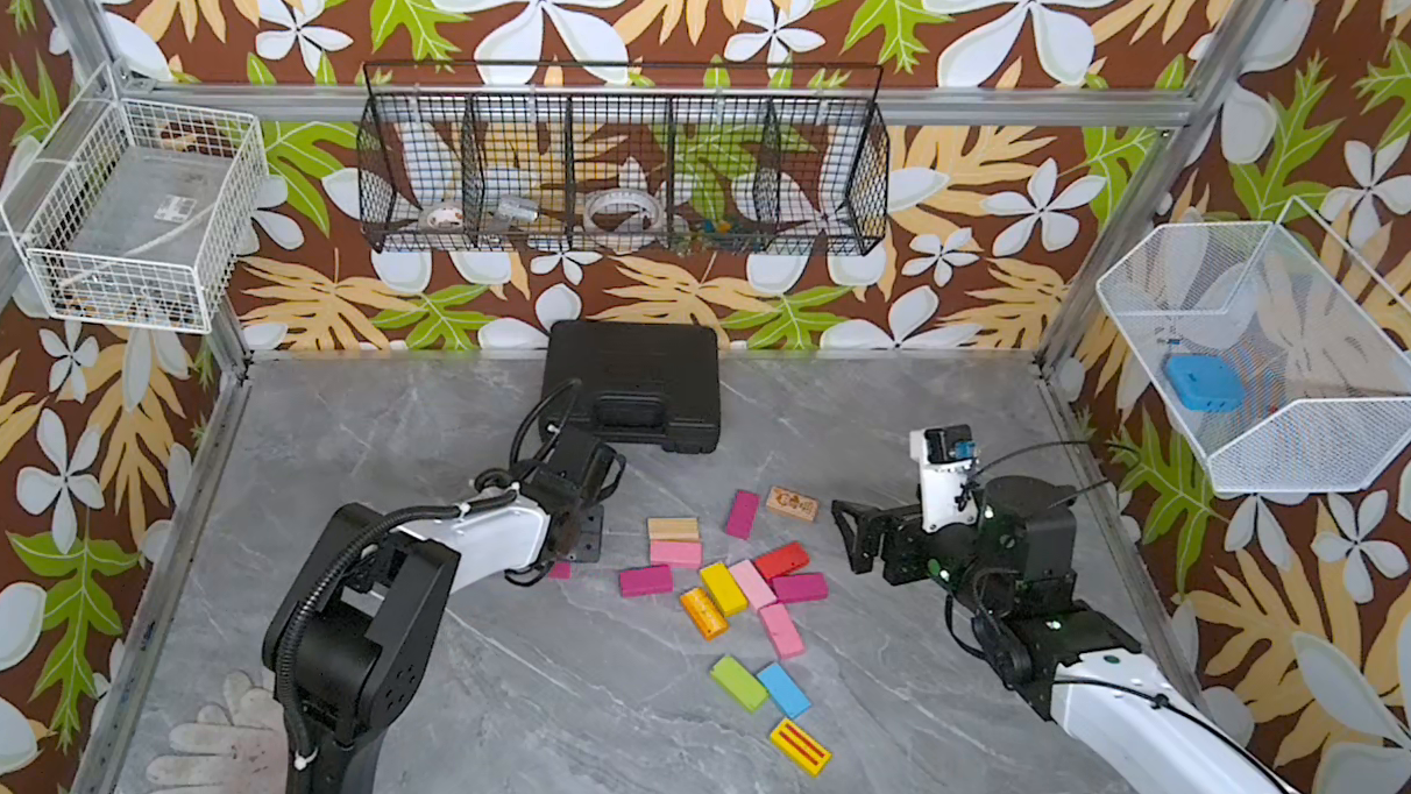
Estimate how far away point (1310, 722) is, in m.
0.805
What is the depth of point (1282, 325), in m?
0.839
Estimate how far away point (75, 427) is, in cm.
89.2
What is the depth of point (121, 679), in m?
0.975
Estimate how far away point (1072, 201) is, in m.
1.066
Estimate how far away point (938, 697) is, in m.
0.921
